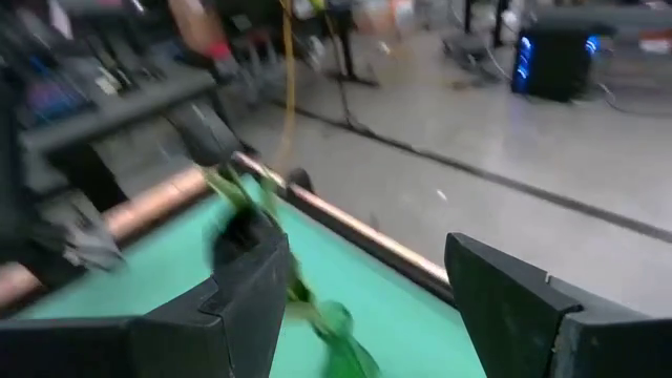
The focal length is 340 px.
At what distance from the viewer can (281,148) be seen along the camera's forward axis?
2549 mm

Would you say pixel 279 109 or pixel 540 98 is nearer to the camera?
pixel 540 98

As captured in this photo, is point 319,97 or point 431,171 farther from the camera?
point 319,97

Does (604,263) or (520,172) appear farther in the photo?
(520,172)

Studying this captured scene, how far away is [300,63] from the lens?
382.0 cm

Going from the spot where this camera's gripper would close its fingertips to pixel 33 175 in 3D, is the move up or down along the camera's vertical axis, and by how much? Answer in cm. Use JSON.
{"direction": "up", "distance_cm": 4.9}

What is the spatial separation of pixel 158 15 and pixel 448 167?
2563 mm

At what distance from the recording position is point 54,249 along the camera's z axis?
52.2cm

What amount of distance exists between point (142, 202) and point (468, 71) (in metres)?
3.068

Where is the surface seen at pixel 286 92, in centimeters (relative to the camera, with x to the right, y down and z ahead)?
(-56.5, -96.4, 342.2)

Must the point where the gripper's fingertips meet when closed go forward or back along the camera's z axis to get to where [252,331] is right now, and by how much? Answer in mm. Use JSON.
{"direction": "back", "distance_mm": 39}

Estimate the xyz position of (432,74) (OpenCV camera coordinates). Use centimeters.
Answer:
(84.1, -108.1, 320.1)

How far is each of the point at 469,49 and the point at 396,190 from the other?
2023 mm

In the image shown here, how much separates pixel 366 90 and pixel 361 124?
0.626 m

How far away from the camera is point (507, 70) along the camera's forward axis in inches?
114.22

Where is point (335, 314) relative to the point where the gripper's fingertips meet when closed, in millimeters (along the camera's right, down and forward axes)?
(-17, 97, 205)

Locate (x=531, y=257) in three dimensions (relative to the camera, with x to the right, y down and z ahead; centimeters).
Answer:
(83.3, 30.2, 149.4)

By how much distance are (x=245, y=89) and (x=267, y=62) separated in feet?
1.186

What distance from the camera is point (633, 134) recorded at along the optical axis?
2.062 meters

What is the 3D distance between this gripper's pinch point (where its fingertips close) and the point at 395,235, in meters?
1.624

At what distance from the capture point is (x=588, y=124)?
7.238 ft

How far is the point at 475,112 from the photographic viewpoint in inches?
99.50

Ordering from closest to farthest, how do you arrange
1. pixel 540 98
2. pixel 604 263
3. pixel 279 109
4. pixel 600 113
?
pixel 604 263 < pixel 600 113 < pixel 540 98 < pixel 279 109

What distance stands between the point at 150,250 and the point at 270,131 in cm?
228.3

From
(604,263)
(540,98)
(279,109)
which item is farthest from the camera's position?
(279,109)

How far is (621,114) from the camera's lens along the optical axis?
2238 millimetres

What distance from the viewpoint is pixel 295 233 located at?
59.2cm
